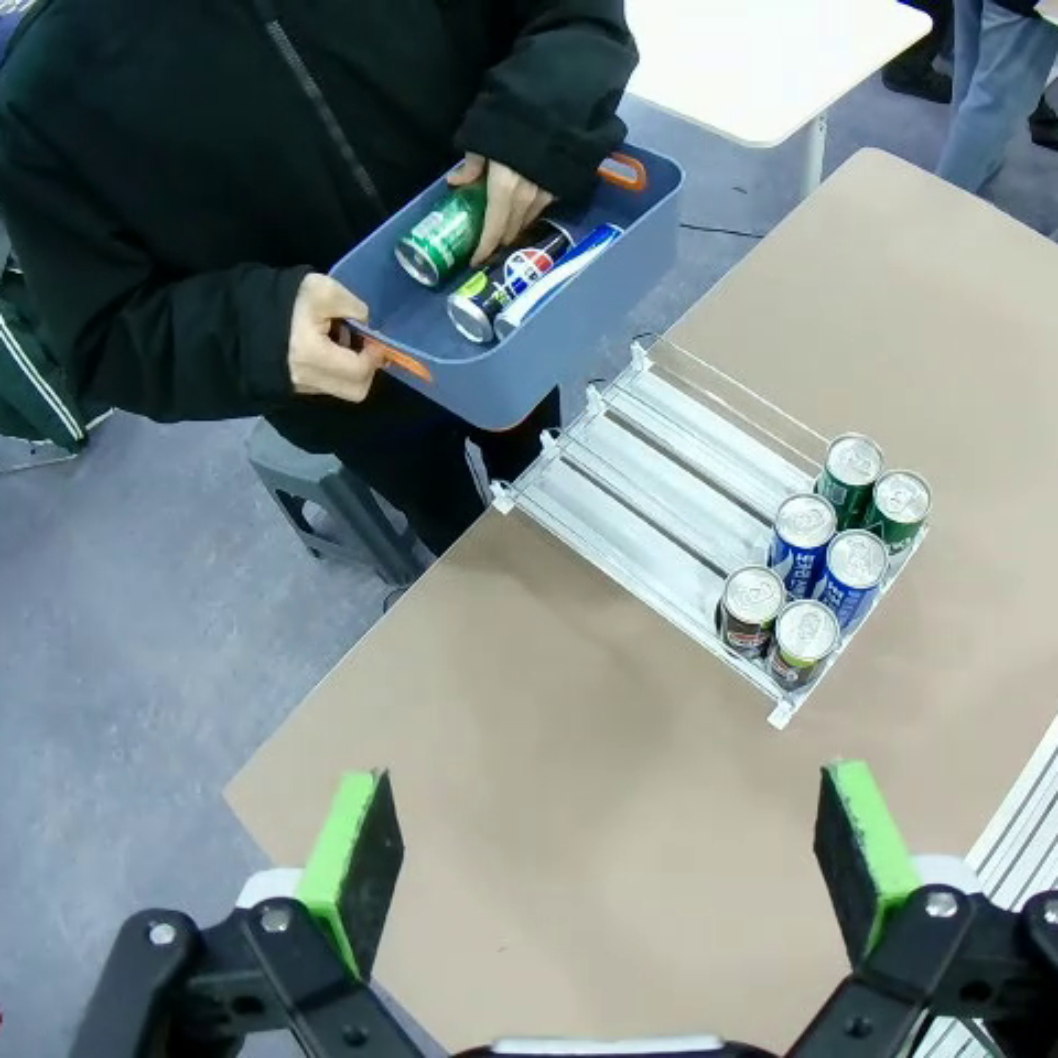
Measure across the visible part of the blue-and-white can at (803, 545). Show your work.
Actual size: about 4.4 cm
Edge pixels: (774, 535), (824, 553)
Size in pixels = sqrt((824 - 774)^2 + (553 - 535)^2) = 53 px
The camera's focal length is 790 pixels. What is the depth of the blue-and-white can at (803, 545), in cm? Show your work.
Depth = focal length * actual size / size in pixels = 790 * 4.4 / 53 = 65.6 cm
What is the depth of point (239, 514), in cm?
193.8
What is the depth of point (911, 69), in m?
2.396
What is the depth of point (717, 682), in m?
0.739
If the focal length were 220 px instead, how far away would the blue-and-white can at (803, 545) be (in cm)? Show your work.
Depth = focal length * actual size / size in pixels = 220 * 4.4 / 53 = 18.3 cm
